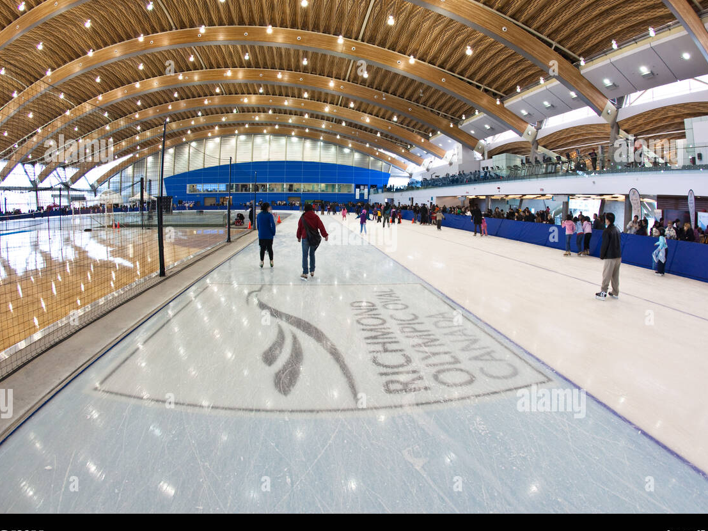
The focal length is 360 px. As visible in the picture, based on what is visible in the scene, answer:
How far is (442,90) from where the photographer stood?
85.4 feet

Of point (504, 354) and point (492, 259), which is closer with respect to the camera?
point (504, 354)

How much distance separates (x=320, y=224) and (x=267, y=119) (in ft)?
150

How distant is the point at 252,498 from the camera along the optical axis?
1.97 meters

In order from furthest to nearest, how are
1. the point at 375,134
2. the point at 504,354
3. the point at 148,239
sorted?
the point at 375,134 → the point at 148,239 → the point at 504,354

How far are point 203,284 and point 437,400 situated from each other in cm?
613

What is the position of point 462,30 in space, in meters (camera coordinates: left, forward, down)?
(-6.70, 21.94, -14.46)

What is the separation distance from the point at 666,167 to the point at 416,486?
19.1 metres

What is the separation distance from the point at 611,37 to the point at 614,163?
737cm

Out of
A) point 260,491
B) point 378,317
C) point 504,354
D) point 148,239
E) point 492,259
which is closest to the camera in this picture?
point 260,491

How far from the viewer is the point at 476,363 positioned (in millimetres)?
3843

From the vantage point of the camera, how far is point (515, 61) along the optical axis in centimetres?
2349

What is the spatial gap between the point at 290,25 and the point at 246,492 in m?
28.3

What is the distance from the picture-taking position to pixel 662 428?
2.70 m

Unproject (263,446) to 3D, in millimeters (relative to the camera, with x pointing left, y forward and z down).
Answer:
(607, 2448, 1225)

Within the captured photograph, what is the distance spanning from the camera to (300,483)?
82.5 inches

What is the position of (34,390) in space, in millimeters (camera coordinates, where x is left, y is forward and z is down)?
(2768, 3189, 1084)

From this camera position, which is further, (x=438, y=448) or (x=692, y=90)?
(x=692, y=90)

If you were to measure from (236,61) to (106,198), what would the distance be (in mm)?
18543

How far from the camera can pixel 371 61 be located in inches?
951

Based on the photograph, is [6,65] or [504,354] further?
[6,65]

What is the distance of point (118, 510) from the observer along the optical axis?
1935 millimetres

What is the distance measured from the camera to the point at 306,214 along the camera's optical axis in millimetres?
7858
